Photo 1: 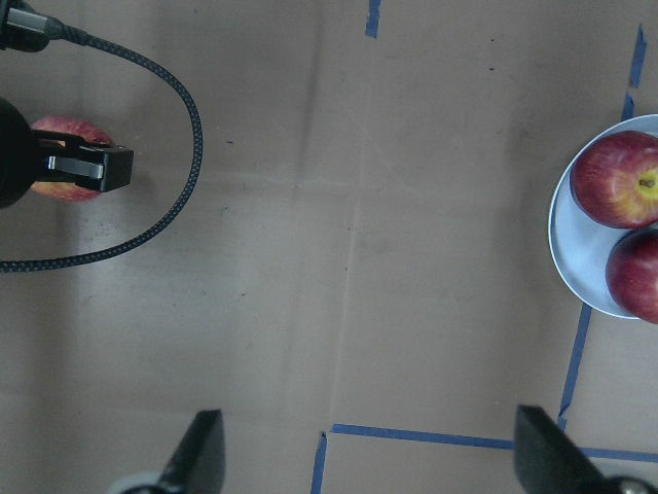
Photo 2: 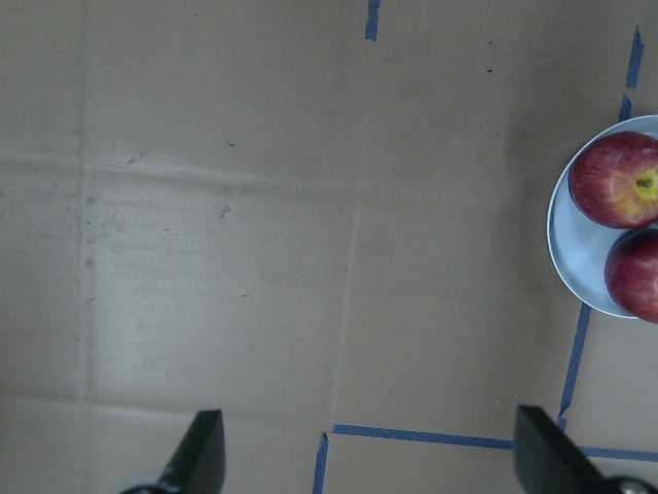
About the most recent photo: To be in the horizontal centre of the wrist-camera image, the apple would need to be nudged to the left.
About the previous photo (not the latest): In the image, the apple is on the right.
